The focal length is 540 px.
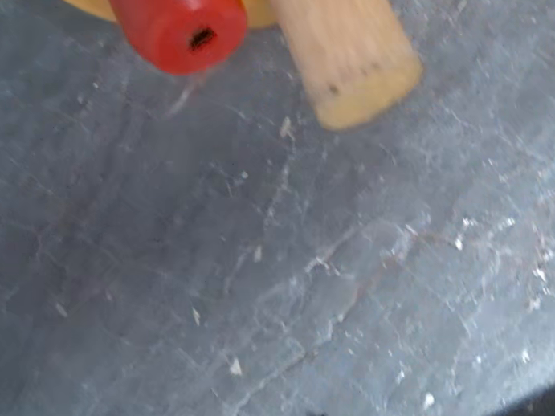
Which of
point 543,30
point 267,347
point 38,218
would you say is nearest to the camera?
point 543,30

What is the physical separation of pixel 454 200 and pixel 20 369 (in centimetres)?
18.2

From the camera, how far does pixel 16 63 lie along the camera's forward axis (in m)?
0.249

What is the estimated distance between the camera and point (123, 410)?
0.245m

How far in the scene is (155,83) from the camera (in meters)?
0.232

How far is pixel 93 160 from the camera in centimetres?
24.2

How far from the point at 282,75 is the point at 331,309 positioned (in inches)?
3.46

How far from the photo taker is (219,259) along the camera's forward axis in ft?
0.753

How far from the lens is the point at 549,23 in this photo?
7.22 inches

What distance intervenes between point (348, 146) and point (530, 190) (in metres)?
0.073

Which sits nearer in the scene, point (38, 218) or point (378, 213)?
point (378, 213)

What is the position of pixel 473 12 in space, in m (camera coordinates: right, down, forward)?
(0.075, -0.071, 0.192)

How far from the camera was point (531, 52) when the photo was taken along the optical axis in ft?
0.612

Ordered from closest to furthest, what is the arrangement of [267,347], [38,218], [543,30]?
1. [543,30]
2. [267,347]
3. [38,218]

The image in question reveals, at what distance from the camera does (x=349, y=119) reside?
119mm

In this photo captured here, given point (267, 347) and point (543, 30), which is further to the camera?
point (267, 347)

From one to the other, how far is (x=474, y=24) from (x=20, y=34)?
18.0 cm

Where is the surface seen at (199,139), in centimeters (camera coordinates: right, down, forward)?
(-2.7, -2.6, 22.8)

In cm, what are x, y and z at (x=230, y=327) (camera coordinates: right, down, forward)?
(-1.5, 4.3, 23.0)

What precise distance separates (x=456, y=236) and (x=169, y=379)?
0.124 m

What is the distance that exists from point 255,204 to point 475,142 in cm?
8.9

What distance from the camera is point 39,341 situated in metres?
0.254
